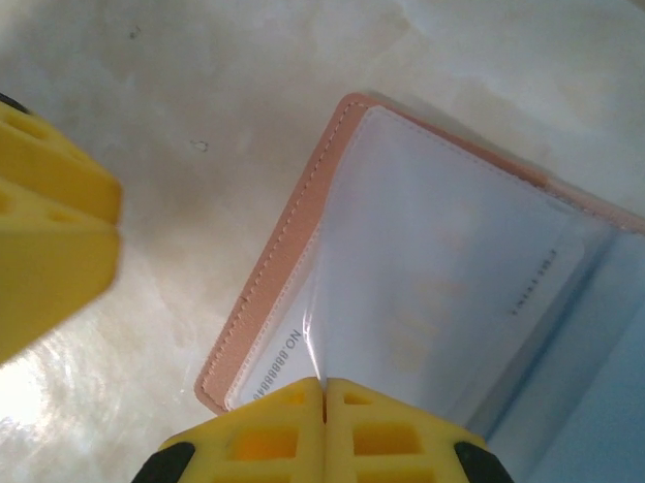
- For this image, determine the depth of the spot at column 516, row 374. Give it in centimeters.
- 10.0 cm
- How far does the camera sit from the spot at column 87, row 152, in centimeters?
- 15.8 cm
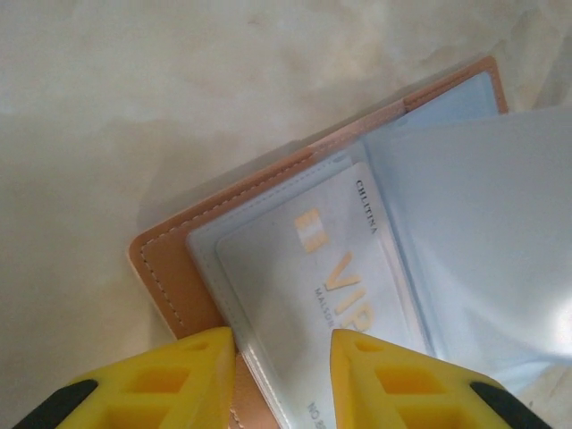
- For this image, determine the depth of the spot at column 446, row 29. Give it in centimeters.
- 13.7 cm
- How far does the camera sit from the spot at column 178, row 110, in centimeters?
- 9.1 cm
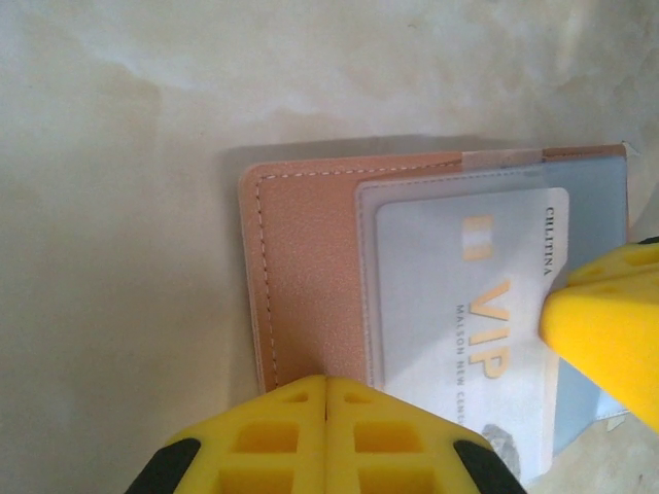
- For this image, determine the depth of the spot at column 656, row 366. Give it in centimeters.
- 8.7 cm
- How far does the camera sit from the spot at column 223, row 418, in centimeters?
- 7.0 cm
